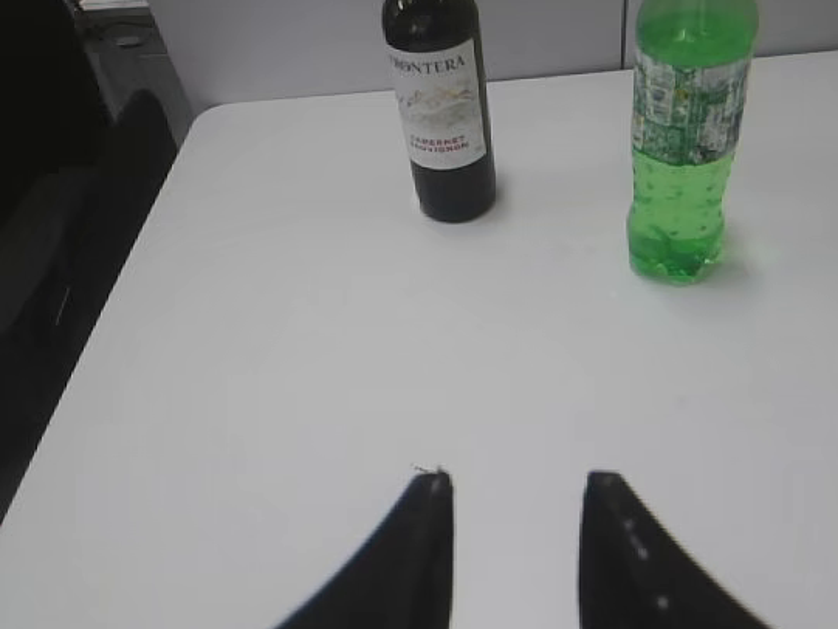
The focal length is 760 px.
Work out how far the gripper fingertips are from the dark bottle. Tell me briefly.
I'd put it at 16 inches.
How far ahead of the fingertips is the sprite, measured along the gripper's pointing direction? Tell me briefly.
12 inches forward.
If I want the fingers aimed exactly at the sprite, how do I shift them without going forward? Tell me briefly.
4 inches right and 1 inch up, then it's aligned.
